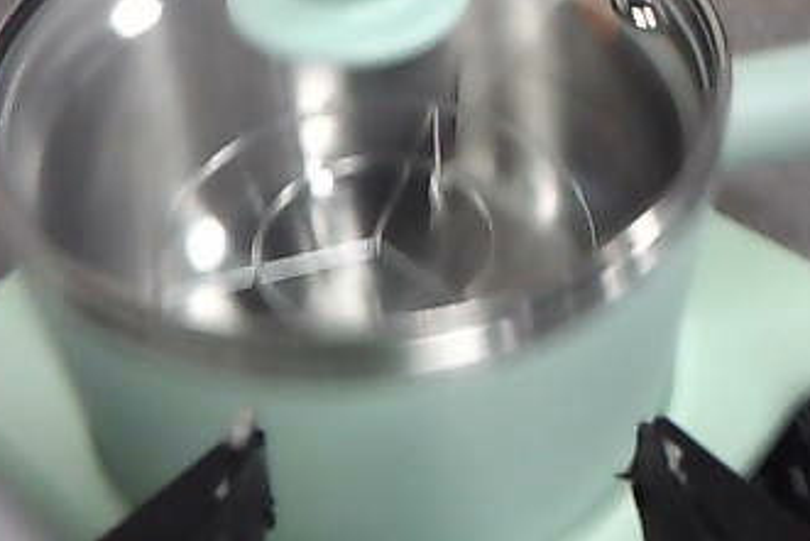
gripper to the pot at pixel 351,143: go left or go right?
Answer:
Left
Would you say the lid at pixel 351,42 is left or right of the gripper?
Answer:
Left
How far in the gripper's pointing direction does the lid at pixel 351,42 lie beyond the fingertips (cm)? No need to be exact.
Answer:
11 centimetres
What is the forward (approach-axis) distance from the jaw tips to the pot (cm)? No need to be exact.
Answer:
13 centimetres
